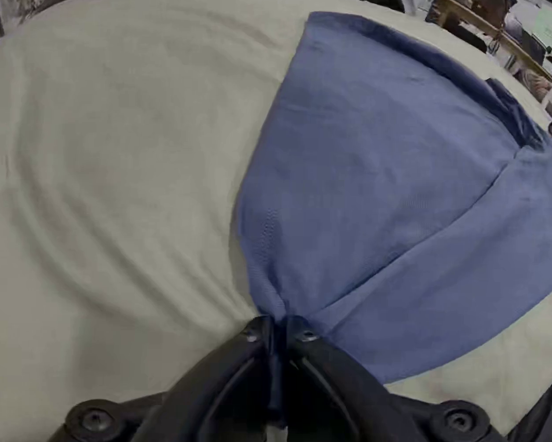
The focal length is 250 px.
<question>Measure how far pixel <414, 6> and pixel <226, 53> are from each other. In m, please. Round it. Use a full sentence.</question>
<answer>Pixel <414, 6> and pixel <226, 53> are 1.42 meters apart.</answer>
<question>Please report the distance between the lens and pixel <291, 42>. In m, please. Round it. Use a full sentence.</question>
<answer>By my estimate, pixel <291, 42> is 0.23 meters from the camera.</answer>
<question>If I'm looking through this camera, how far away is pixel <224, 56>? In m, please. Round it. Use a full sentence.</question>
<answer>The z-distance from the camera to pixel <224, 56> is 0.20 meters.</answer>
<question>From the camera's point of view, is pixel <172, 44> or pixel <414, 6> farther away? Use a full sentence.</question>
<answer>Of the two, pixel <414, 6> and pixel <172, 44>, the farther is pixel <414, 6>.</answer>
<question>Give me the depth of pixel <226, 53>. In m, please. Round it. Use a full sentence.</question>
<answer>From the viewpoint of this photo, pixel <226, 53> is 0.20 meters away.</answer>
